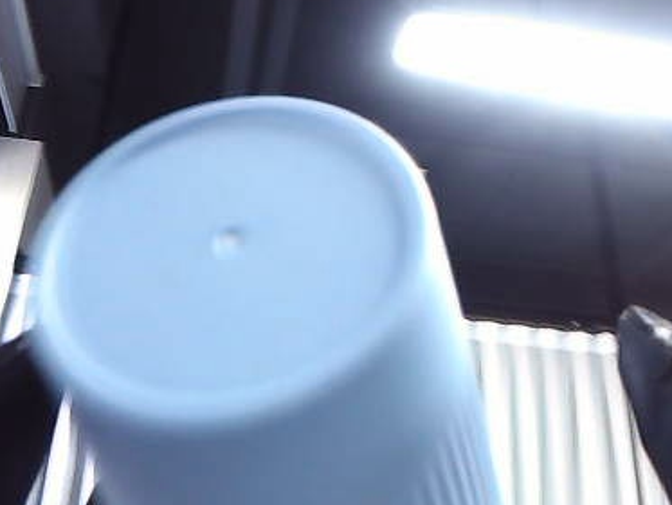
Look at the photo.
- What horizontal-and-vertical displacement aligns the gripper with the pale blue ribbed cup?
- 0.9 cm to the left / 2.2 cm up
